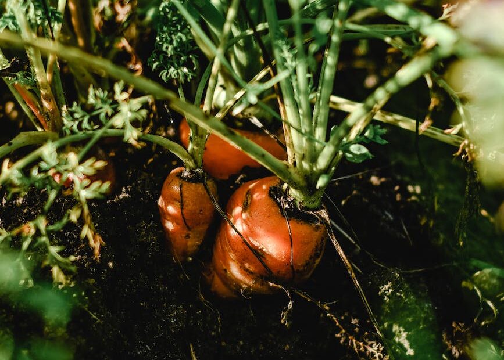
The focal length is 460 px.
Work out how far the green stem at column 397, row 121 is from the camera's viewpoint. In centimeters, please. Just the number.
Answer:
19.1
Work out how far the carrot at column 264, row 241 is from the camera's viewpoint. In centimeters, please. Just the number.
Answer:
17.7
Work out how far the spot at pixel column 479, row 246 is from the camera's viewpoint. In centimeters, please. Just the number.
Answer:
24.2
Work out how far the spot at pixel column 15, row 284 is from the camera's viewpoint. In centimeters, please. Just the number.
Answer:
16.6
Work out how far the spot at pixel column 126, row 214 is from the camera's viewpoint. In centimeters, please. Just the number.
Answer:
19.5
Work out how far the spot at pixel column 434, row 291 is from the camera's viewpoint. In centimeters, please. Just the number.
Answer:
21.2
